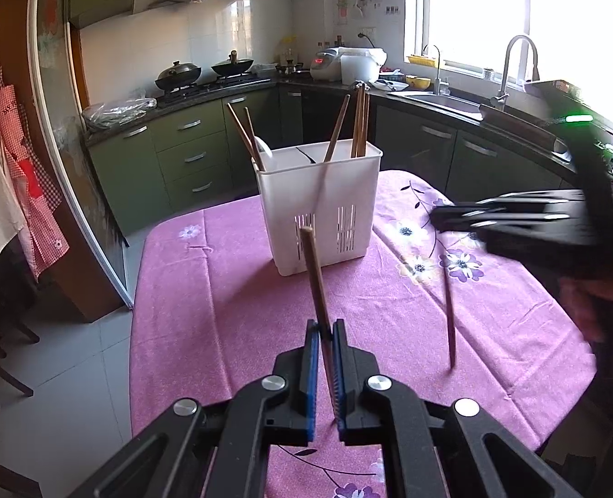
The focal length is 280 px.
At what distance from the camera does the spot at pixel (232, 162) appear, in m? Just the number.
1.810
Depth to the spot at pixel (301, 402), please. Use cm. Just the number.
7.2
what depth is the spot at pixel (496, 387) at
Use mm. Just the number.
229
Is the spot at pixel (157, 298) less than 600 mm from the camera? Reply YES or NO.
YES
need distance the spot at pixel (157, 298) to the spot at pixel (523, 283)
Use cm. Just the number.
55.3
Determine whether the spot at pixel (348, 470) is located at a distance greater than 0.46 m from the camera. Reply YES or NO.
NO
